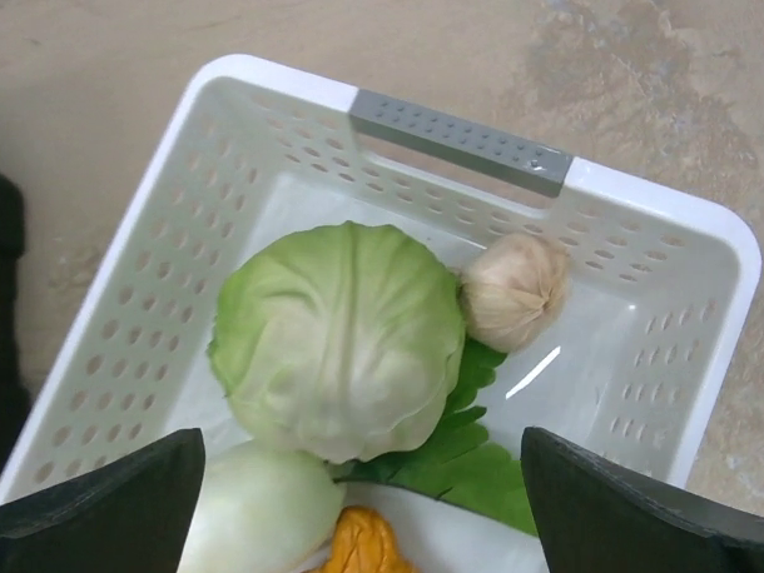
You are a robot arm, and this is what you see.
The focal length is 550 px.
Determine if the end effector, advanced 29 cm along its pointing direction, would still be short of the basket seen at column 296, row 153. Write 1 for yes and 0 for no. 0
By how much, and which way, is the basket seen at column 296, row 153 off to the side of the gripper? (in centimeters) left: 2.9 cm
